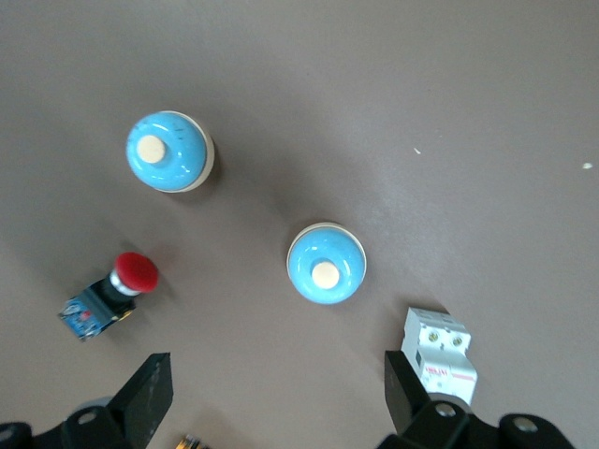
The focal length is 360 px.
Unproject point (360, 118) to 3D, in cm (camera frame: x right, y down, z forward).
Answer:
(4.6, -8.4, 28.1)

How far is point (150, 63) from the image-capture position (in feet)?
0.941

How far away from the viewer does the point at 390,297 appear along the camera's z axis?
30.0 centimetres

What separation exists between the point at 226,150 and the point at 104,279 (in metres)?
0.144

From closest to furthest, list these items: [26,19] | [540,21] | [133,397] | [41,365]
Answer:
[133,397] → [540,21] → [26,19] → [41,365]

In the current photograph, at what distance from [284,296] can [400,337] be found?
10.3 cm

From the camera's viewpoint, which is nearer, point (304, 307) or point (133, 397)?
point (133, 397)

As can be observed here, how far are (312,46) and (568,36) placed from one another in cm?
18.7

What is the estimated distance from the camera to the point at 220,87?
286mm

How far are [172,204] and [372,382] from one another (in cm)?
22.9

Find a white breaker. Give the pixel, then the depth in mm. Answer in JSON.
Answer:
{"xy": [437, 354], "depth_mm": 251}

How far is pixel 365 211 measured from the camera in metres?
0.291

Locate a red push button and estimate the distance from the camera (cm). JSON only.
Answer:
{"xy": [116, 285], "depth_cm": 28.4}

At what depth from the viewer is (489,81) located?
27.0 centimetres

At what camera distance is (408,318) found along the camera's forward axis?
29.4cm

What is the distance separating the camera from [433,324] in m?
0.266

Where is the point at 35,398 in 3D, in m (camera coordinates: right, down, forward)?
(-0.252, 0.164, 0.340)

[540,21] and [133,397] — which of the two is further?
[540,21]

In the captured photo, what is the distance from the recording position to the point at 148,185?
30.2 centimetres
